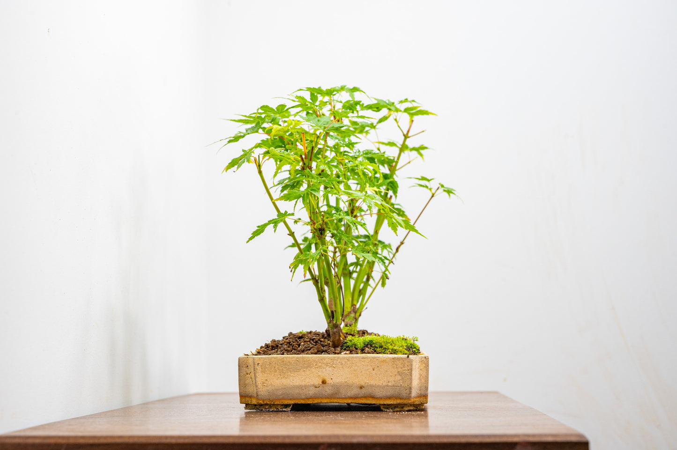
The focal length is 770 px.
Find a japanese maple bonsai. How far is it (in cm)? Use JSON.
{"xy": [337, 189], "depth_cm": 76.6}
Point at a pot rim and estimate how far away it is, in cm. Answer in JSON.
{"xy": [332, 356], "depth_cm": 79.1}
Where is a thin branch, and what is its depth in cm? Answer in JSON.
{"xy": [399, 246], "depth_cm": 87.7}
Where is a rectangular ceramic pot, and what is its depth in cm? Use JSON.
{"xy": [334, 381], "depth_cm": 78.9}
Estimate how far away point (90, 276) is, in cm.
81.7
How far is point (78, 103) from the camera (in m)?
0.805
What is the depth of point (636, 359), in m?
1.153
